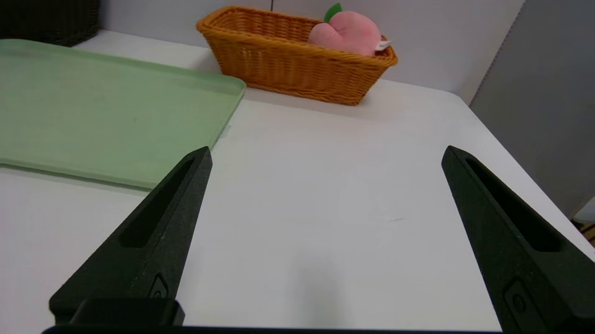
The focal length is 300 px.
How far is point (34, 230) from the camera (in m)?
0.217
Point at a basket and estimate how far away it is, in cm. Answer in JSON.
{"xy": [257, 38], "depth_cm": 40.0}
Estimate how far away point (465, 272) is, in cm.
24.7
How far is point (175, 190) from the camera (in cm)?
9.3
